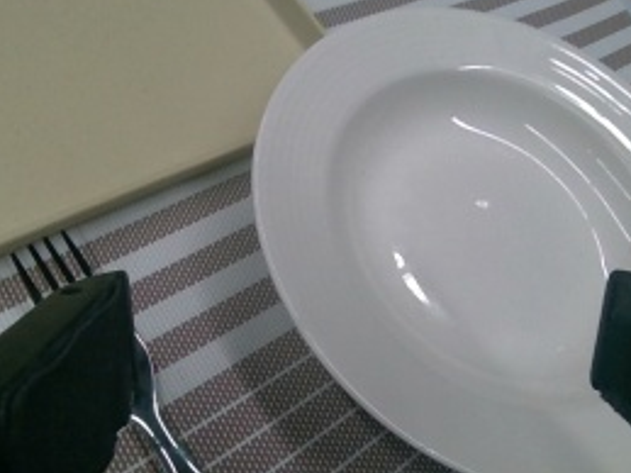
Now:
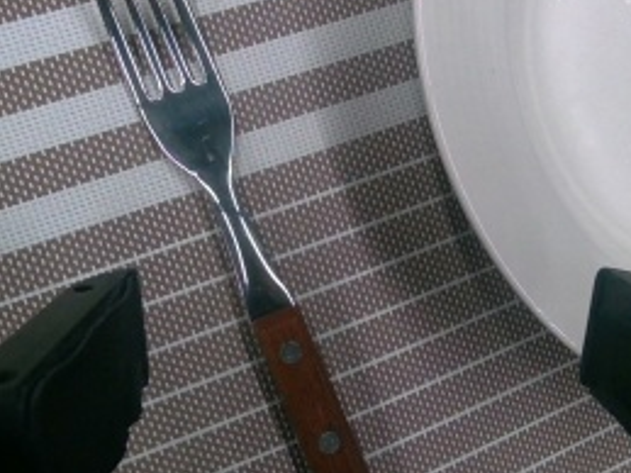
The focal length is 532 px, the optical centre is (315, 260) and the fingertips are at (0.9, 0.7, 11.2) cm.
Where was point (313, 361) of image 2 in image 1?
out of view
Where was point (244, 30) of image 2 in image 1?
[150, 293]
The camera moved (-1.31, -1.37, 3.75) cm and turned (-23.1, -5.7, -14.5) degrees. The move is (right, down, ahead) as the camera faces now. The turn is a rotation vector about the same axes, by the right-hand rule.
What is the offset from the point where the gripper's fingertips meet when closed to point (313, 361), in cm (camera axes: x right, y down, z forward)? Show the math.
Match in image 1: out of view, so can't triangulate
Depth ≈ 14.6 cm
Right of the camera = (x - centre x) × depth / focal length = (313 - 315) × 14.6 / 532 = -0.1 cm
Down from the camera = (y - centre y) × depth / focal length = (361 - 260) × 14.6 / 532 = 2.8 cm
Offset = (right, down, depth) - fingertips = (-0.1, 2.8, 14.6) - (0.9, 0.7, 11.2) = (-1.0, 2.1, 3.4) cm
Between the fingers? no
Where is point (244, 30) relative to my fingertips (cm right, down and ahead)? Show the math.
Match in image 1: (150, 293)
Lens distortion: small
With the camera's turn undone = (150, 293) rotated by (23.1, 5.7, 14.5) degrees = (222, 36)
Shift in x = 222 - 244 = -22 px
Pixels from centre = 222 - 315 = -93 px
Depth = (focal length × move right - pixels from centre × move ahead) / shift = (532 × (-1.31) - (-93) × 3.75) / (-22) = (-696.92 - (-348.75)) / (-22) = -348.17 / (-22) = 15.8 cm
Right of the camera = (x - centre x) × depth / focal length = (244 - 315) × 15.8 / 532 = -2.1 cm
Down from the camera = (y - centre y) × depth / focal length = (30 - 260) × 15.8 / 532 = -6.8 cm
Offset = (right, down, depth) - fingertips = (-2.1, -6.8, 15.8) - (0.9, 0.7, 11.2) = (-3.0, -7.5, 4.6) cm
Between the fingers? no
